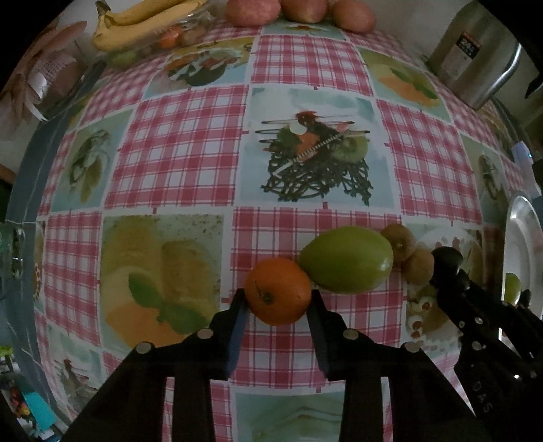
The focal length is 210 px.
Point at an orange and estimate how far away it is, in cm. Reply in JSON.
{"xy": [277, 291], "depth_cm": 9.8}
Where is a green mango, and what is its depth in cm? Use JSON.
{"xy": [346, 260], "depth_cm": 9.9}
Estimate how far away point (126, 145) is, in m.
0.145
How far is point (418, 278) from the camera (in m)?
0.113
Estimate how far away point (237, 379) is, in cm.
11.6
